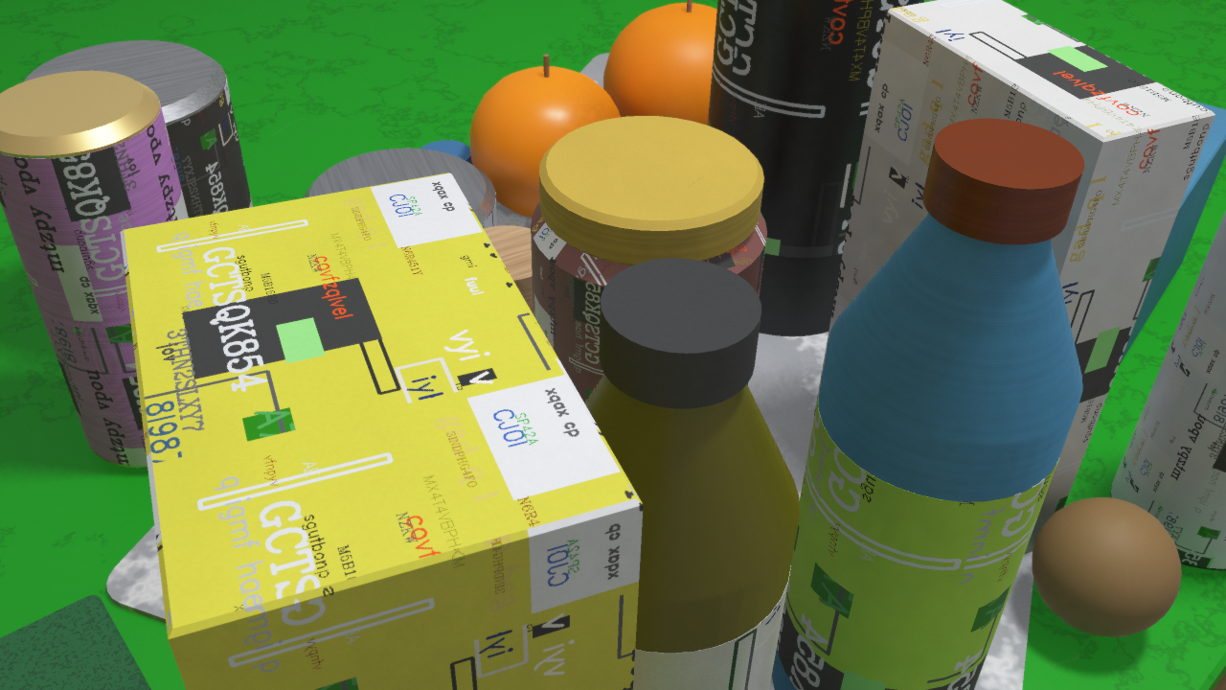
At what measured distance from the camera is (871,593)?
11.03 inches

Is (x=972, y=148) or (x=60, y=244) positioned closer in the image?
(x=972, y=148)

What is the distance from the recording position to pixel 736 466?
0.217 m

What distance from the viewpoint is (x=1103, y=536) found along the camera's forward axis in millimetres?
336

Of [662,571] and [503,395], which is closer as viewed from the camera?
[503,395]

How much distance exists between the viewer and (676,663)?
9.12 inches

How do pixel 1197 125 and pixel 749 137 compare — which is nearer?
pixel 1197 125

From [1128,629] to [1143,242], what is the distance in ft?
0.387

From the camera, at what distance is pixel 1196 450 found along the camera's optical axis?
1.171 feet

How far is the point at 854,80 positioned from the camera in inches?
15.98

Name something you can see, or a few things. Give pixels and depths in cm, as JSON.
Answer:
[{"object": "bottle", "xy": [696, 473], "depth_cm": 21.4}]

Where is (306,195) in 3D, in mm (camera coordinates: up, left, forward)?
(66, 135, 495)

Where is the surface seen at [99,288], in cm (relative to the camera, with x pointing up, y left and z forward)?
(1.8, 16.3, 35.7)

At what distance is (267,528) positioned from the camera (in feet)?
0.505

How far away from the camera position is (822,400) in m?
0.274

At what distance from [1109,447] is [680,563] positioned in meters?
0.277

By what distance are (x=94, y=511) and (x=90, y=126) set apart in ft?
0.456

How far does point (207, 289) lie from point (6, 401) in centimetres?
29.3
